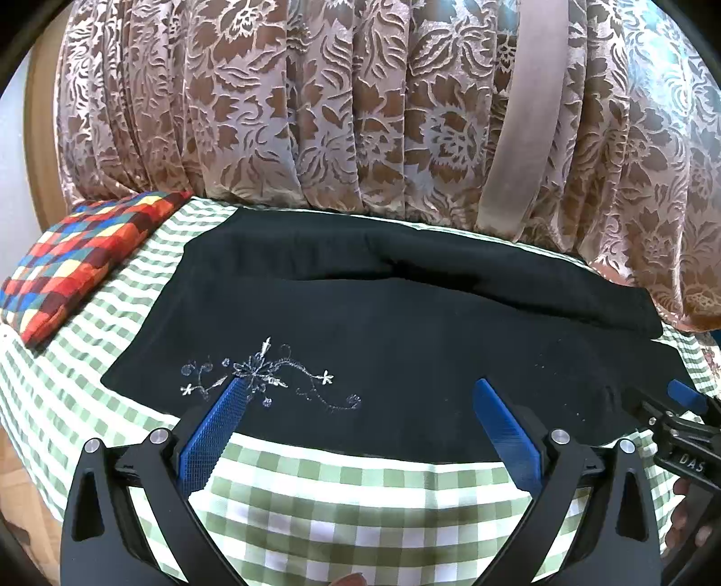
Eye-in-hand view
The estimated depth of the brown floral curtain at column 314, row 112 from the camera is 0.35 m.
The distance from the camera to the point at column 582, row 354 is 0.24 m.
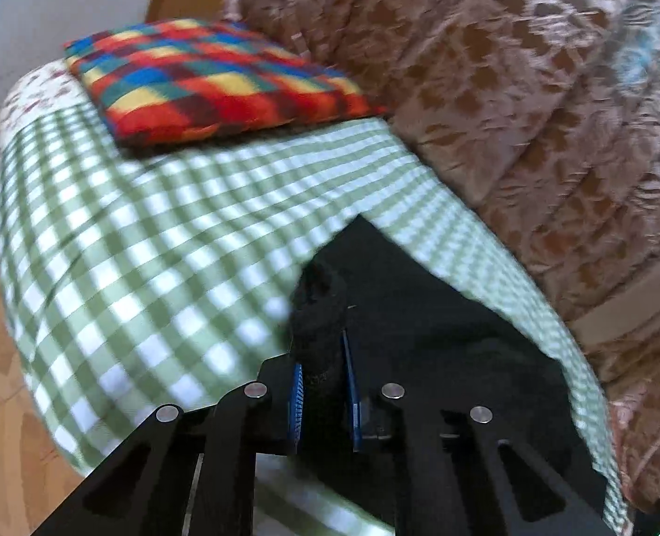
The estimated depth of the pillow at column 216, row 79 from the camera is 0.23 m.
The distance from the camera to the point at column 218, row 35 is 0.32 m.
